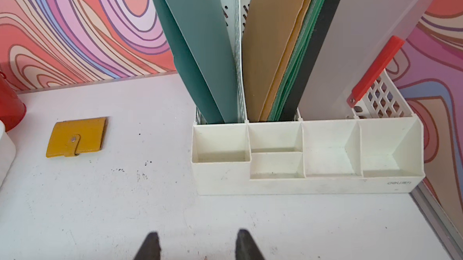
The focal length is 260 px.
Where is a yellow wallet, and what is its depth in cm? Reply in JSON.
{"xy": [77, 137], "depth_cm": 51.6}
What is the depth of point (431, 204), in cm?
41.5
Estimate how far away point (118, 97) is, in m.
0.609
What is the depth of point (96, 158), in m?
0.502
